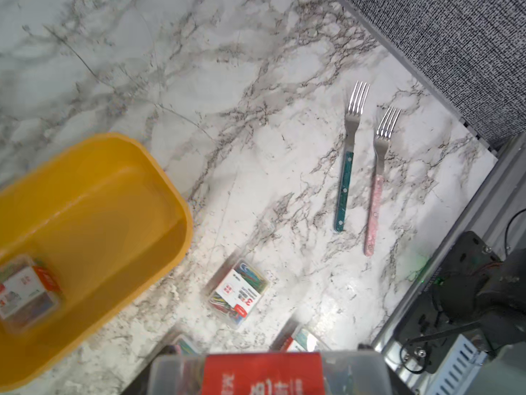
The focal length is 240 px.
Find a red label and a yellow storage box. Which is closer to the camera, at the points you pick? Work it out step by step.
Red label: pixel (261, 389), depth ≈ 5.7 cm
Yellow storage box: pixel (119, 209), depth ≈ 30.3 cm
Compare the depths: 5.7 < 30.3
Closer to the camera: red label
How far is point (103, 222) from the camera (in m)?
0.298
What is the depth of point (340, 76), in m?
0.385
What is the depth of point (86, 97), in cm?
31.9
